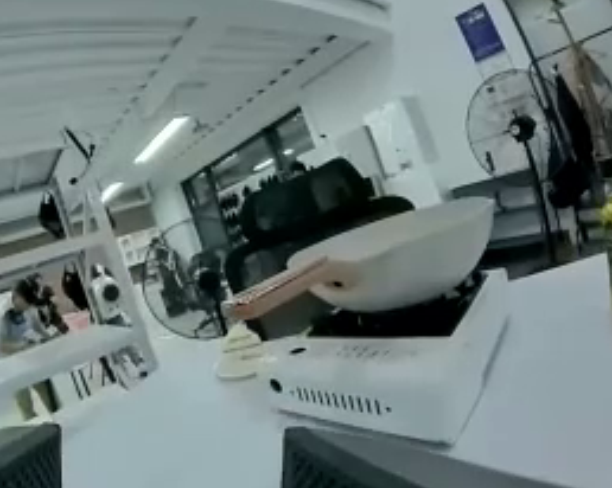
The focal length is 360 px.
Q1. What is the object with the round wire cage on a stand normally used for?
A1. Blowing air to cool people

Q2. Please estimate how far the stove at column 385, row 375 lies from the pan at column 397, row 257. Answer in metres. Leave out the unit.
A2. 0.12

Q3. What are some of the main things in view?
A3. A pan, a portable stove, fans, a black chair and tables

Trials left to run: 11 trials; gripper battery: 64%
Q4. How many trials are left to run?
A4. 11 trials

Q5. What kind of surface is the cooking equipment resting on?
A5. It is resting on a white tabletop.

